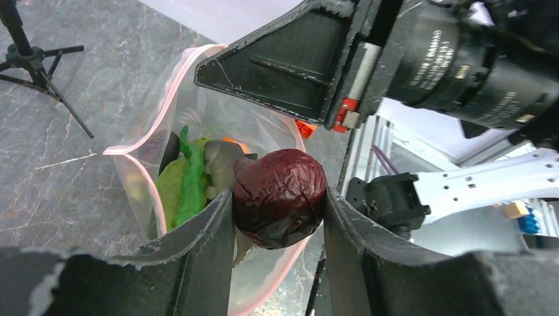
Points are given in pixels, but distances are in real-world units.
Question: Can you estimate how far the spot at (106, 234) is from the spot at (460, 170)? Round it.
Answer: As the crow flies, the spot at (460, 170) to the spot at (106, 234) is 18 inches.

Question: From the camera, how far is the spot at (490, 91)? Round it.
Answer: The distance between the camera and the spot at (490, 91) comes out to 6 inches.

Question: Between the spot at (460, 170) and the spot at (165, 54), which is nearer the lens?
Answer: Depth-wise, of the spot at (165, 54) and the spot at (460, 170), the nearer is the spot at (460, 170).

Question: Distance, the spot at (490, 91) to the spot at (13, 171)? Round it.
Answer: The spot at (490, 91) and the spot at (13, 171) are 20 inches apart.

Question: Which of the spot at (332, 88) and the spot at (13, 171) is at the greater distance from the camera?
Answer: Of the pair the spot at (332, 88) and the spot at (13, 171), the one farther out is the spot at (13, 171).

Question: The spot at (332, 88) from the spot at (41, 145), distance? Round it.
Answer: Between the spot at (332, 88) and the spot at (41, 145), the distance is 17 inches.

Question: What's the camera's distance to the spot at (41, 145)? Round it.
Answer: The depth of the spot at (41, 145) is 15 inches.

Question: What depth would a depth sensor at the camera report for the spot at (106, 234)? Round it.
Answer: The spot at (106, 234) lies at roughly 14 inches from the camera.

